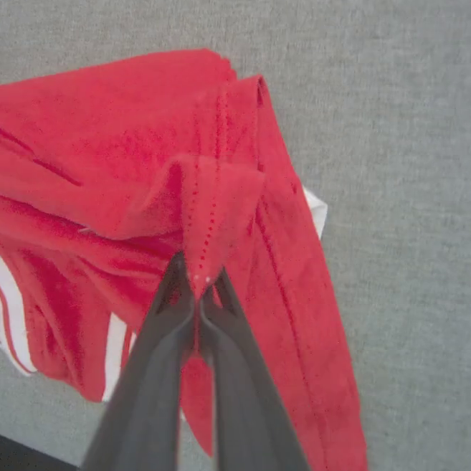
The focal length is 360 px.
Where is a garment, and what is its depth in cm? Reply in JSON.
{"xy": [125, 136], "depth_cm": 15.9}
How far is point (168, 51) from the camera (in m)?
0.171
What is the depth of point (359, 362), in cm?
14.2
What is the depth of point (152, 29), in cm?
18.6
